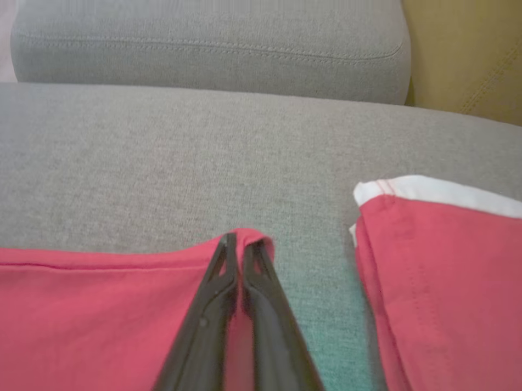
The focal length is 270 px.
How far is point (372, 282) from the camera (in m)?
0.117
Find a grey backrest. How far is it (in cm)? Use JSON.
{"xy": [214, 49], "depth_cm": 30.7}
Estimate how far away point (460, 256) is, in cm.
10.8
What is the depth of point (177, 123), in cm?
19.5
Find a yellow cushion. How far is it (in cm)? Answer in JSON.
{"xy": [505, 55], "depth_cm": 26.0}
